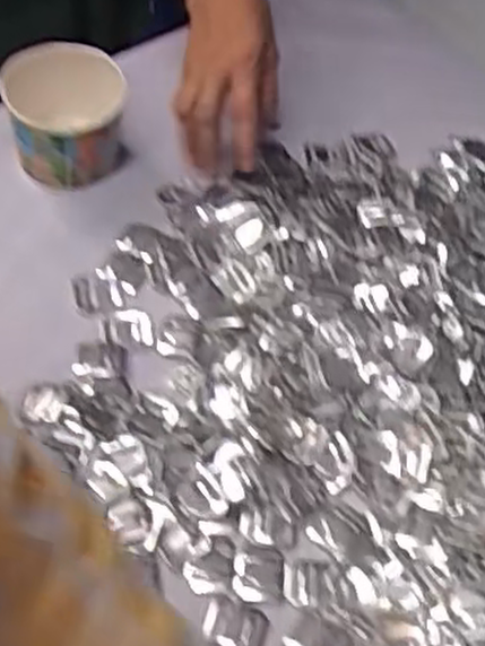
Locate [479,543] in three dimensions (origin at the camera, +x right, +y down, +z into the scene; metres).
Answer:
(0.144, 0.135, 0.552)

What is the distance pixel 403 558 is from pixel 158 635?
0.779 ft

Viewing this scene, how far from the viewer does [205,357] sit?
629mm

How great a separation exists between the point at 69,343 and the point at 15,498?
284mm

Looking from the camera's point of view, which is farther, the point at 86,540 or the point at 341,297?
the point at 341,297

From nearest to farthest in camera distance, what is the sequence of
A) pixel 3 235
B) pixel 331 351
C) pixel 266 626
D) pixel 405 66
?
pixel 266 626 → pixel 331 351 → pixel 3 235 → pixel 405 66

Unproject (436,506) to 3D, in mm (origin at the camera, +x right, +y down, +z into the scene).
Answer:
(123, 117, 576)

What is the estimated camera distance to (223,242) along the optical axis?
27.02 inches

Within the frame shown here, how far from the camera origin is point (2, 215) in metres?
0.686

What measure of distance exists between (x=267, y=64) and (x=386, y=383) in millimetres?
259

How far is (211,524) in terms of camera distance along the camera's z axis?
560mm

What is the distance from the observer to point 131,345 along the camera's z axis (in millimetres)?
627

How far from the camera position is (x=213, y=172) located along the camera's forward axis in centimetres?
71.4

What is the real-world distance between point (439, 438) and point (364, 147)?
0.276 m

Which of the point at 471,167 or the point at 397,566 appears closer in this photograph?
the point at 397,566

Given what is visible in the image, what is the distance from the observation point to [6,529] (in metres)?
0.345

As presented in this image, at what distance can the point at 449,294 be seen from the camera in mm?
652

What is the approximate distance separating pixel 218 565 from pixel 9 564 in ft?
0.736

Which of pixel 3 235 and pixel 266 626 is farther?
pixel 3 235

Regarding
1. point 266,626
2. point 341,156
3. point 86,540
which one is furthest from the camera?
point 341,156

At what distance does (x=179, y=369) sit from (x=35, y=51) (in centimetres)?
26.3

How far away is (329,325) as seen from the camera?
0.634m

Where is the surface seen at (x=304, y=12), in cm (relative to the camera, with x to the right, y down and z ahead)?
(5.9, -29.7, 87.4)
